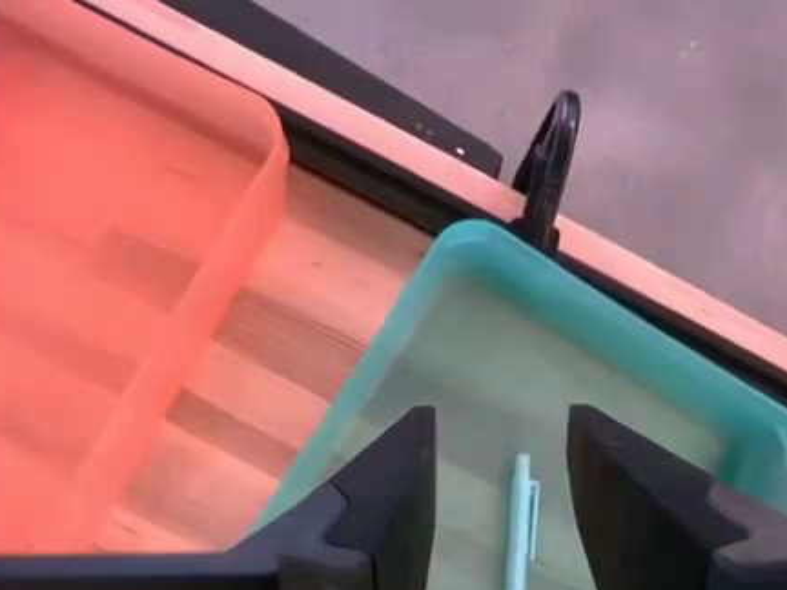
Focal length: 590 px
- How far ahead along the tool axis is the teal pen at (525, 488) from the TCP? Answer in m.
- 0.146 m
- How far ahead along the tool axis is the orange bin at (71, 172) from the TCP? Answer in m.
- 0.205 m
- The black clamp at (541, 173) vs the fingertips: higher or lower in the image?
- higher
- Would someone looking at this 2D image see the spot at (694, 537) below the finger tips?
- yes
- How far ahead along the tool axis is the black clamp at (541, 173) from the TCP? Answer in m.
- 0.191 m
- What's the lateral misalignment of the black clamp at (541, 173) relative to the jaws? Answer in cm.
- 3.1 cm to the right
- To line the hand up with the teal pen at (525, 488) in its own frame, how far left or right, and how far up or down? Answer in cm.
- 2.4 cm to the right, 11.8 cm down
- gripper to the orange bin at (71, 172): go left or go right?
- left
